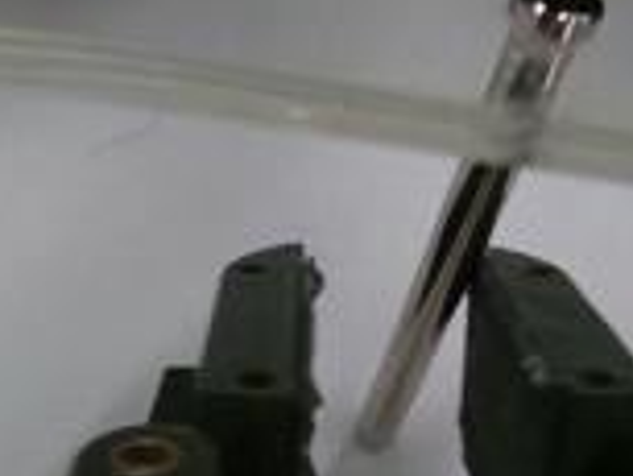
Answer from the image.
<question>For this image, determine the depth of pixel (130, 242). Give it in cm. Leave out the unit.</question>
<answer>14.1</answer>
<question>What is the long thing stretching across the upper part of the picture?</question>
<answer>A clear, flexible-looking tube</answer>
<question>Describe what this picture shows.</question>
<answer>A shiny metal rod slants between two dark gripper jaws above a pale surface, with a see-through tube crossing near its upper end.</answer>
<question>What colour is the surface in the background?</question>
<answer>The surface is a pale greyish white.</answer>
